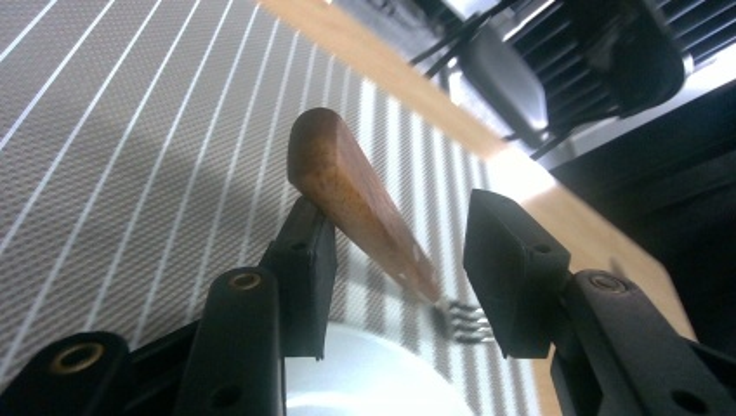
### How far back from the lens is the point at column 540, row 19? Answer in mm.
From the viewpoint of this photo, the point at column 540, row 19 is 1930 mm away.

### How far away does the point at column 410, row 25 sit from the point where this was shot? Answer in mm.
Relative to the camera, the point at column 410, row 25 sits at a depth of 1837 mm.

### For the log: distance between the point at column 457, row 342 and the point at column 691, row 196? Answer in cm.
Measured in 3D, the distance from the point at column 457, row 342 to the point at column 691, row 196 is 158.9 cm.

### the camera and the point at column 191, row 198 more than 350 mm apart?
nope

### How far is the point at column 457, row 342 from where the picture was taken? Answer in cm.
From the lens, the point at column 457, row 342 is about 20.4 cm away.

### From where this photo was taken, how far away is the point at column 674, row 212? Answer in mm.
The distance between the lens and the point at column 674, row 212 is 1363 mm.

